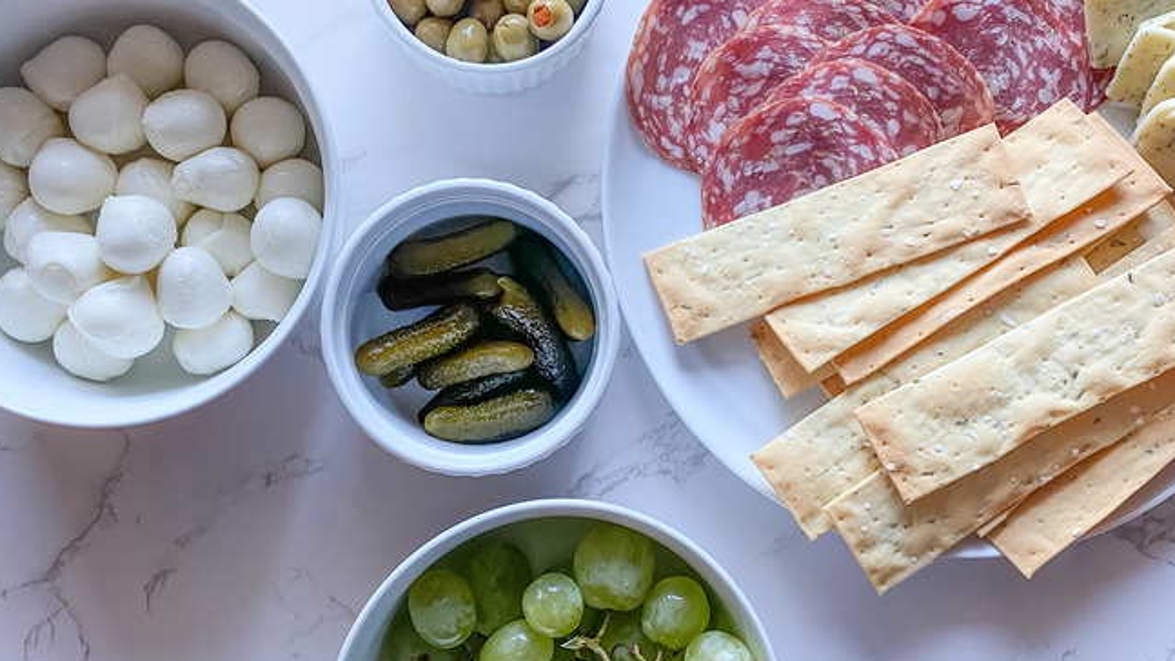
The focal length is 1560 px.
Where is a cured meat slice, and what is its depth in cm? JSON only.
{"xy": [685, 48], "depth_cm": 53.9}
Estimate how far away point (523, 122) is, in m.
0.559
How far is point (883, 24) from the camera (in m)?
0.525
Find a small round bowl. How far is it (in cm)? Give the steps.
Location: (375, 320)
Edge pixels: (364, 429), (556, 207)
Size in pixels = √((556 − 364)² + (429 − 207)²) = 294 px
Physical size ≈ 9.4 cm
Distance from the camera = focal length × physical size / size in pixels = 1560 × 9.4 / 294 = 49.9 cm
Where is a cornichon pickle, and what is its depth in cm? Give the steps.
Location: (493, 418)
Edge pixels: (425, 429), (554, 405)
Size in pixels = √((554 − 425)² + (429 − 405)²) = 131 px
Physical size ≈ 4.2 cm
Distance from the camera = focal length × physical size / size in pixels = 1560 × 4.2 / 131 = 50.0 cm
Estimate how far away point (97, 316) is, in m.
0.483
